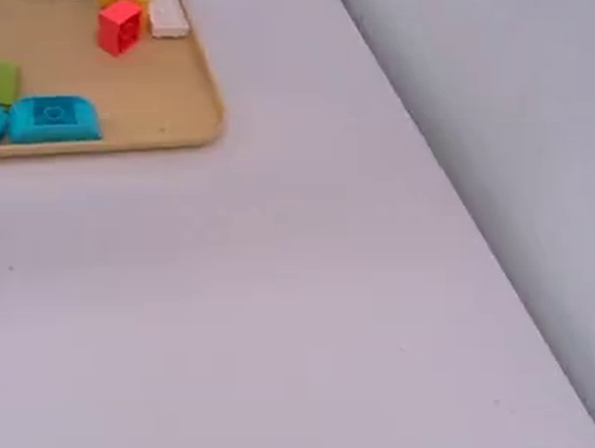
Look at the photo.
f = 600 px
**Question:** Give the 3D distance separating the surface at (493, 99) and the surface at (414, 125). [cm] Just the number.
**Answer:** 7.3

**Question:** Depth to the surface at (493, 99), please. [cm] Just the number.
**Answer:** 50.5

**Question:** Give the range difference of the surface at (327, 133) relative to the surface at (92, 144). [cm] Just the number.
**Answer:** 9.7

**Question:** How far is it from the surface at (327, 133) over to the surface at (512, 118)? [cm] Just the number.
**Answer:** 14.2

**Question:** What's the range from the camera to the surface at (507, 366)? [cm] Just the number.
**Answer:** 41.6

**Question:** What's the straight distance from the surface at (306, 156) over to the surface at (92, 144)? [cm] Just the number.
**Answer:** 16.8

**Question:** I want to know how far the surface at (306, 156) is from the camera. [cm] Just the number.
**Answer:** 48.8

